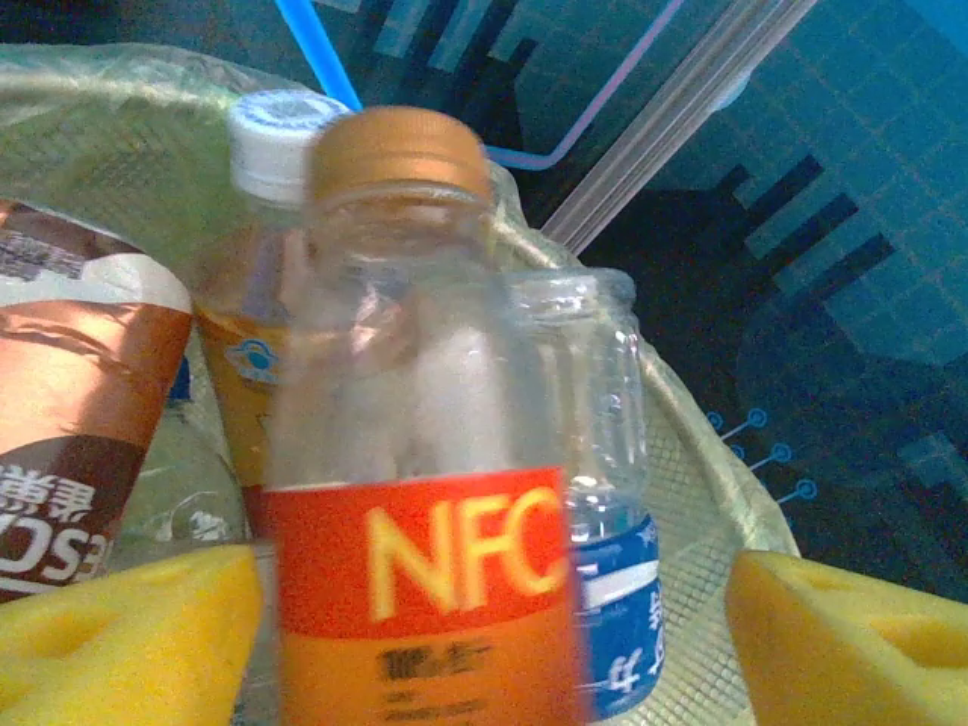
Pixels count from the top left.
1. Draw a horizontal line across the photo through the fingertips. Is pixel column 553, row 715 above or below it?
below
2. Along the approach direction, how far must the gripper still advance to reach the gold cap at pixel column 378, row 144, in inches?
1.9 in
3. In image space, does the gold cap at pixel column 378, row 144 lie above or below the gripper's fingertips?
above
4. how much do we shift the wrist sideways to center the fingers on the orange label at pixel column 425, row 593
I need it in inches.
0.4 in to the left
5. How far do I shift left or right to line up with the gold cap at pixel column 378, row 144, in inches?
0.9 in to the left
